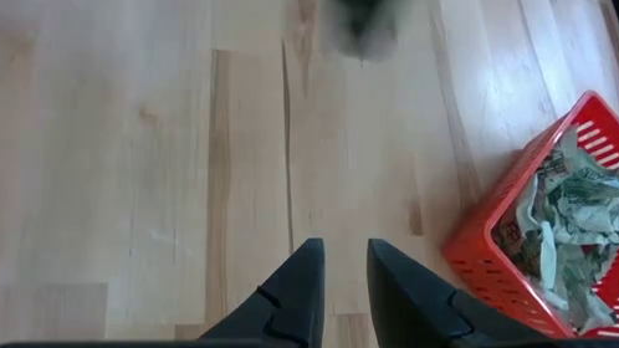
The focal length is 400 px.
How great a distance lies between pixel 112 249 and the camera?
0.618 ft

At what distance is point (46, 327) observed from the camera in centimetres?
17.0

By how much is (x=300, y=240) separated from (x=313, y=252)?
12.7 cm

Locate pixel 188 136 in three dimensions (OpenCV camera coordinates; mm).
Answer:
(-65, -20, 219)

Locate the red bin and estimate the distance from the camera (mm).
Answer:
(567, 233), 228 mm

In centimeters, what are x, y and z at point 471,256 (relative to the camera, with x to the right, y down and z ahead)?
(8.7, 4.5, 21.5)

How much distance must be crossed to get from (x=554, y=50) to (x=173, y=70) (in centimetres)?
32.5

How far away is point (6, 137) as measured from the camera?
0.19 metres

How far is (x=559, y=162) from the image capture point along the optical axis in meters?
0.25

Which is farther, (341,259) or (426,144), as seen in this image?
(426,144)

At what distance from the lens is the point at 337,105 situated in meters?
0.26

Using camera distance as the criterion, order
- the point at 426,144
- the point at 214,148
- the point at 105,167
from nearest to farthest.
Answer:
the point at 105,167
the point at 214,148
the point at 426,144

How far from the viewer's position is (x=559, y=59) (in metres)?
0.36

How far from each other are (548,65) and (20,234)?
394 millimetres

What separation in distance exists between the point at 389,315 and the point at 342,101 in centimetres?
19.3

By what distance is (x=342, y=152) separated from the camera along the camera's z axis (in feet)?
0.81

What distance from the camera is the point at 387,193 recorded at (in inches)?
9.82

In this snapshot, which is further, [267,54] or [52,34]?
[267,54]
